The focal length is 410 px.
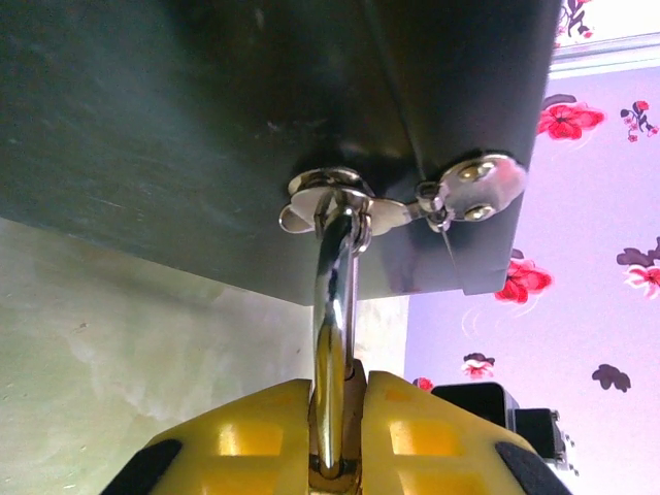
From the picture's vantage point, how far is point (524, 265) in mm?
605

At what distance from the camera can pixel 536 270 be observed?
598mm

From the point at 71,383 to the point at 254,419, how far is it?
0.069 meters

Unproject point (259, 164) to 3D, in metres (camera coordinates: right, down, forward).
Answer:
(-0.011, -0.013, 0.063)

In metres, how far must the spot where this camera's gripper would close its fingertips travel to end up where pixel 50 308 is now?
0.075

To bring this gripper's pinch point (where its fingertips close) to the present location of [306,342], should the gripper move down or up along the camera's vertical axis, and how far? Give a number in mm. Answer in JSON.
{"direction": "down", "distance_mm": 30}

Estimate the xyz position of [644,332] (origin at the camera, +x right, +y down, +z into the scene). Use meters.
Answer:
(0.416, 0.113, 0.531)

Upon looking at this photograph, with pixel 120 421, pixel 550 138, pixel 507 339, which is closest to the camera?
pixel 120 421

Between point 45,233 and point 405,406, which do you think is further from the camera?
point 45,233

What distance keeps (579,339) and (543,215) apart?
0.619 ft

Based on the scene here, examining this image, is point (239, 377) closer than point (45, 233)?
No

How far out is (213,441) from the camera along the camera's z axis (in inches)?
2.68

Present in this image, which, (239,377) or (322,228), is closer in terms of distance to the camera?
(322,228)

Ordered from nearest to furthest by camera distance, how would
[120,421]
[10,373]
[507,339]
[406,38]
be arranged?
[406,38] → [10,373] → [120,421] → [507,339]

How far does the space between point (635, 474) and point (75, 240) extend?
64.9 cm

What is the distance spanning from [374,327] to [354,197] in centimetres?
34.9

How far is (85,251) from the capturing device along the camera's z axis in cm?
11.3

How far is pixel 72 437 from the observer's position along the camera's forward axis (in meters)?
0.110

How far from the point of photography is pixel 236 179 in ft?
0.218

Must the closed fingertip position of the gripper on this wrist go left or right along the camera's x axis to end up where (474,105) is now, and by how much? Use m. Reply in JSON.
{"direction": "right", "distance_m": 0.017}

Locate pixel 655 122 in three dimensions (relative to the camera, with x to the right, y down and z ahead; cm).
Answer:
(48.8, -18.7, 60.1)

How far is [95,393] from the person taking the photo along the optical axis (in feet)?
0.380

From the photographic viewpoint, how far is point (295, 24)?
0.040 meters

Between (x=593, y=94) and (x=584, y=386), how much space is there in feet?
1.484

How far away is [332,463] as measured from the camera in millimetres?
72

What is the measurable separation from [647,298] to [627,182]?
173 mm

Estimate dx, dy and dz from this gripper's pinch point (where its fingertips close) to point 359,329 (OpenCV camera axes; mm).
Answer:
(24, 42, 257)
